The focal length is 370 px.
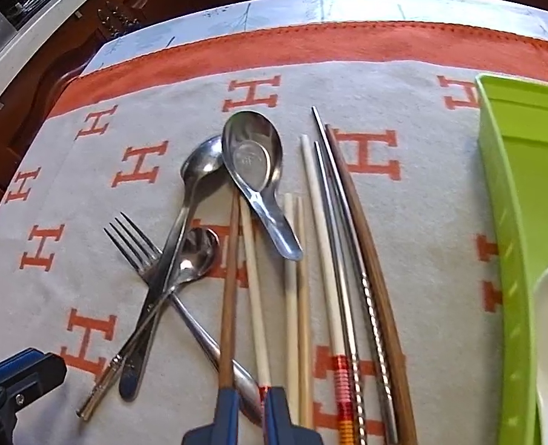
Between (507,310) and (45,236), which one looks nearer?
(507,310)

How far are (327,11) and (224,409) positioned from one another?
0.406 meters

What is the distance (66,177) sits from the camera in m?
0.317

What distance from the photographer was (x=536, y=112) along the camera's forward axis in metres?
0.193

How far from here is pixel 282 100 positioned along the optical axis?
0.933ft

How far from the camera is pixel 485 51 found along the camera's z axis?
0.898 ft

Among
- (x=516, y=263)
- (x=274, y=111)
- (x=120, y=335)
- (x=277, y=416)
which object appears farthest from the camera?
(x=274, y=111)

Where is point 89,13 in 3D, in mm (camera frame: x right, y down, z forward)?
(-320, -409, 545)

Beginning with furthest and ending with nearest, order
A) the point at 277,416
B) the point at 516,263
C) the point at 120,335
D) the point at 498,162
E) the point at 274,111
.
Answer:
the point at 274,111
the point at 120,335
the point at 498,162
the point at 516,263
the point at 277,416

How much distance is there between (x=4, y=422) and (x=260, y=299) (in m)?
0.141

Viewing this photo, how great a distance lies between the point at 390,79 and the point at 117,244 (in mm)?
243

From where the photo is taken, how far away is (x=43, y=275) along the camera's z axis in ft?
0.846

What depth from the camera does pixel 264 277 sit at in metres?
0.206

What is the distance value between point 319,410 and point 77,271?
20.0 cm

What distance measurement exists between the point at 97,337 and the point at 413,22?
1.271 feet

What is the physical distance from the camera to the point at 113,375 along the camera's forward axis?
19.3 centimetres

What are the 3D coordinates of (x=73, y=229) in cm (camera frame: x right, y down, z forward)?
(-16.4, -0.1, 27.4)

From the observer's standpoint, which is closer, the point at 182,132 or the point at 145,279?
the point at 145,279

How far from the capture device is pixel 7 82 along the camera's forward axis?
398mm

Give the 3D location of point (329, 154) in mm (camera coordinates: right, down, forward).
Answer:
(36, -45, 238)

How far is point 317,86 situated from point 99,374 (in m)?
0.263

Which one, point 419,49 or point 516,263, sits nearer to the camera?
point 516,263

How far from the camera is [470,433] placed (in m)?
0.135
